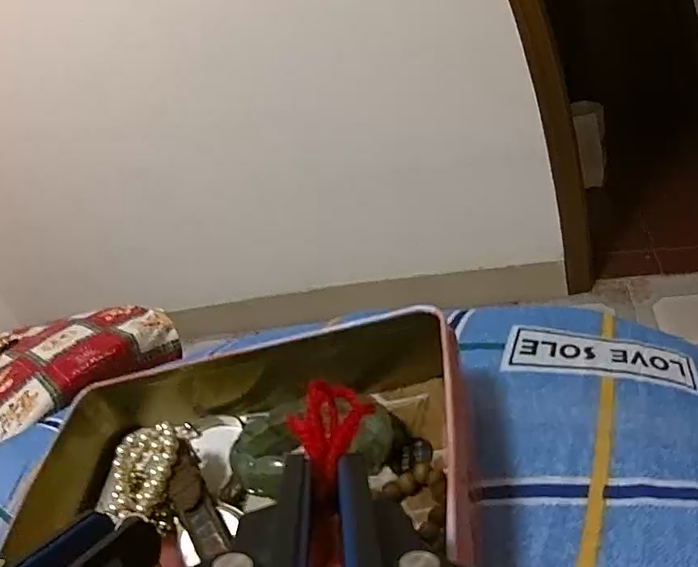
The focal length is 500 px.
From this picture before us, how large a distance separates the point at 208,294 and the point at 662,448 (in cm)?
153.9

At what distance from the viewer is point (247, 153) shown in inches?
49.69

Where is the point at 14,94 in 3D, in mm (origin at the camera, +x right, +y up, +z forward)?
(-1098, 681, 1308)

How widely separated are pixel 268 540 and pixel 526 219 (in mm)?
1197

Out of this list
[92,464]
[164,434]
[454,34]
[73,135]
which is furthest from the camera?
[73,135]

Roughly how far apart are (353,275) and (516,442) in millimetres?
1225

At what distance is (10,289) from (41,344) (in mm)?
1770

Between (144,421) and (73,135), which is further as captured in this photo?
(73,135)

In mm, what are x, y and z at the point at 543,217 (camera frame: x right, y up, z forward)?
(480, 170, 1155)

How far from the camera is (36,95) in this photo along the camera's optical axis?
1.295 meters

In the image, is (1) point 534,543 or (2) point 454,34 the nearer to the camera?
(1) point 534,543

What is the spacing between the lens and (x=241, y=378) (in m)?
0.226

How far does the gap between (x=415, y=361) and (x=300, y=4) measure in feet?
3.498

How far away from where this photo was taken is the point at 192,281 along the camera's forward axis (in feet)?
5.132

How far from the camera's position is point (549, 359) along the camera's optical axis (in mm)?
205

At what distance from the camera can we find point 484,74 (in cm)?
100.7

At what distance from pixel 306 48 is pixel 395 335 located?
3.460 ft

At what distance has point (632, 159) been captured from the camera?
1.824 m

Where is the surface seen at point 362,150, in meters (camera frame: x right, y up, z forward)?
(0.036, 0.325, 1.185)

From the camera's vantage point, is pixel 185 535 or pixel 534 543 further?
pixel 185 535

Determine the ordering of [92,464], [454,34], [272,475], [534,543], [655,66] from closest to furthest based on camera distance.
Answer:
[534,543] < [272,475] < [92,464] < [454,34] < [655,66]

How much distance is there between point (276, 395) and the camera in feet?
0.750

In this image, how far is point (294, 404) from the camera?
0.215m
